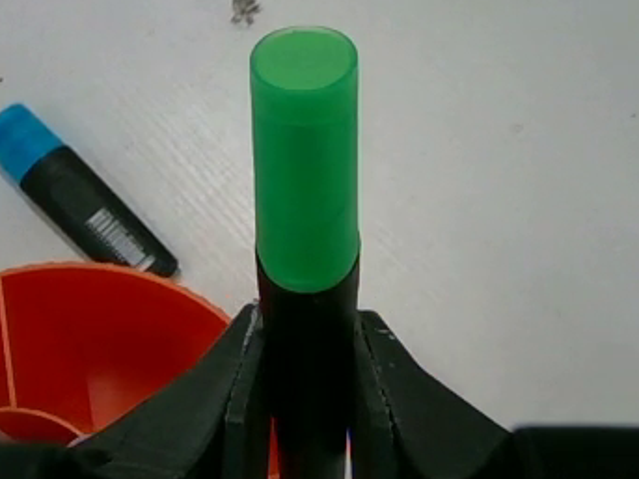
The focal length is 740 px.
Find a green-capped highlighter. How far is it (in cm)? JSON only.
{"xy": [304, 66], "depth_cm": 9.5}
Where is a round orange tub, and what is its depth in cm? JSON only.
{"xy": [51, 349], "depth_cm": 22.4}
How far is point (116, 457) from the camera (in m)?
0.074
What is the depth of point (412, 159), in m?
0.320
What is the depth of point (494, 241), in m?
0.304
